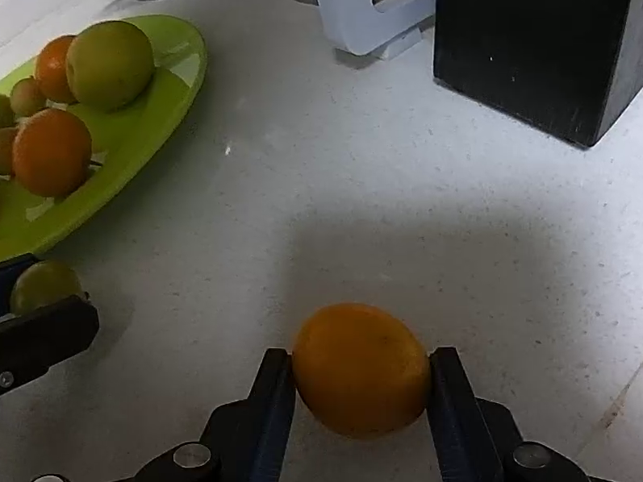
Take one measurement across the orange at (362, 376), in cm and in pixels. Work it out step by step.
Actual size ≈ 3.3 cm
Edges: (348, 302), (375, 438)
Size in the image = sqrt((375 - 348)^2 + (438 - 302)^2) = 139 px
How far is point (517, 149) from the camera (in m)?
0.19
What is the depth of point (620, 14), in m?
0.14
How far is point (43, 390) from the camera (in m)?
0.15
